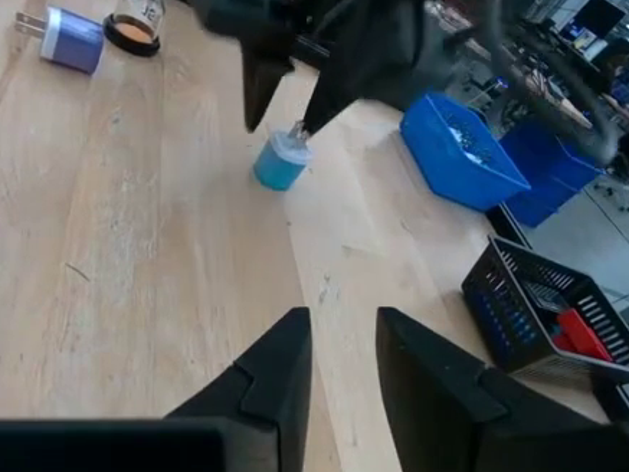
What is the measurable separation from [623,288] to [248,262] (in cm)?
404.7

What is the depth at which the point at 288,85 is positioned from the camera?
0.502 m

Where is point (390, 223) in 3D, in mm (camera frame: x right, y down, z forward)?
(68, -11, 424)

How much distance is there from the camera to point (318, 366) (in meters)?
0.263

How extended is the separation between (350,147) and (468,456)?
0.440m

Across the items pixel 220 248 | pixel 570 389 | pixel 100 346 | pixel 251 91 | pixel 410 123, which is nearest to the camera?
pixel 100 346

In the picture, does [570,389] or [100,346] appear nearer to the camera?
[100,346]

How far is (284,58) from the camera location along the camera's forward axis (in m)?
0.285

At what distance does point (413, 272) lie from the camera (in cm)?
38.8

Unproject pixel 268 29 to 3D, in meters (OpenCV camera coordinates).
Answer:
(-0.026, -0.114, 0.257)

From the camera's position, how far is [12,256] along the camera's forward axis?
0.669 ft

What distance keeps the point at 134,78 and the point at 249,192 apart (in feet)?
0.416

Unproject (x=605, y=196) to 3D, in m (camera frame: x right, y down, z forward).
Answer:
(2.733, -0.372, 4.478)

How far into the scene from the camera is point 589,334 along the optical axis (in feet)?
1.235

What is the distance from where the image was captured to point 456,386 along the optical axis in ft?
0.223

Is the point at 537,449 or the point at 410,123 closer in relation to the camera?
the point at 537,449

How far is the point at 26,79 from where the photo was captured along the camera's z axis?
0.930 ft

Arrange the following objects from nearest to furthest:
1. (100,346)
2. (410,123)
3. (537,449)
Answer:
(537,449), (100,346), (410,123)

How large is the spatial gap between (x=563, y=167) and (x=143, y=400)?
3128 millimetres

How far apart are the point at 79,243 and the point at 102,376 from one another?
0.072 m

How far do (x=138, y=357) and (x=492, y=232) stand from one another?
1.464 ft

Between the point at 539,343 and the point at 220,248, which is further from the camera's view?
the point at 539,343

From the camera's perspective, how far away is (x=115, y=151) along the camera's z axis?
286mm
